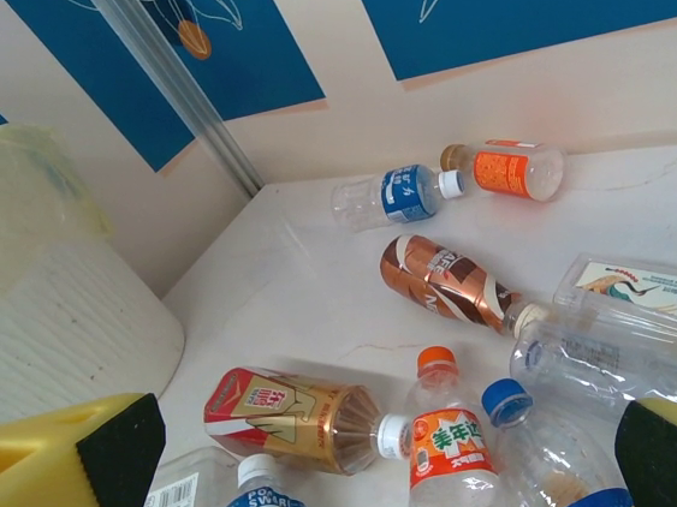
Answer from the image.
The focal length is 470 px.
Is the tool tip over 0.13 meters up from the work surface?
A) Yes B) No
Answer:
A
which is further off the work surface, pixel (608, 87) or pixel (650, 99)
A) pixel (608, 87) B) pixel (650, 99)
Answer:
A
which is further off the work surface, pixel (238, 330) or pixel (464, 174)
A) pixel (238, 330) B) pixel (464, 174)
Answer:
B
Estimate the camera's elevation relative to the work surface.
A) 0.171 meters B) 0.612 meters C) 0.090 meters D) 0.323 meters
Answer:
D
